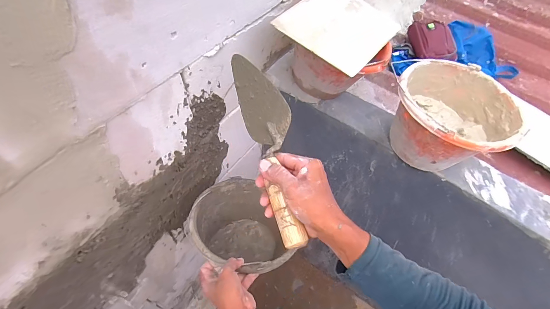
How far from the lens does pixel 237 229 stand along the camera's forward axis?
0.769m

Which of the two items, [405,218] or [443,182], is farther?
[405,218]

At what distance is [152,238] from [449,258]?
0.820 meters

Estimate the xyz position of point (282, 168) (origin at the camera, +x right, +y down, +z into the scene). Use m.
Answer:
(0.010, 0.019, 0.366)

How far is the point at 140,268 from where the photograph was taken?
67.1 centimetres

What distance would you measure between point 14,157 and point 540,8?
204.7 centimetres

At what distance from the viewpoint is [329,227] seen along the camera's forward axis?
34.0cm

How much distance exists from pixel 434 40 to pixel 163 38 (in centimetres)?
84.5

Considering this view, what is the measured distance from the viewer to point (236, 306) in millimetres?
452

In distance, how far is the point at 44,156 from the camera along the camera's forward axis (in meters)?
0.352

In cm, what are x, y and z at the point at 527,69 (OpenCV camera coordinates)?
(97.9, -32.9, 108.8)

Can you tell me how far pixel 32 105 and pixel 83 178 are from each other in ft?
0.472

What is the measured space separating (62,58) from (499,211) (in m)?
0.812

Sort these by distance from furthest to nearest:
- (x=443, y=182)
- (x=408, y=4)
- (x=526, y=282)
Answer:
(x=408, y=4) → (x=526, y=282) → (x=443, y=182)

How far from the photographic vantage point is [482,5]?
135.8 cm

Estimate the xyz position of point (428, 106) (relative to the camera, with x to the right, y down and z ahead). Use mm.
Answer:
(357, -112, 651)

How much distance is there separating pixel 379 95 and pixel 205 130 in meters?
0.572

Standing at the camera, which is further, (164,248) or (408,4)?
(408,4)

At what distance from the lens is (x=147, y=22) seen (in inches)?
15.19

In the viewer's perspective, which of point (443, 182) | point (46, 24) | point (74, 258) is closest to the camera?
point (46, 24)

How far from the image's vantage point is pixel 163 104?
1.592 feet

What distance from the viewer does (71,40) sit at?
31.5 cm

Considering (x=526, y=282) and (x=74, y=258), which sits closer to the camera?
(x=74, y=258)
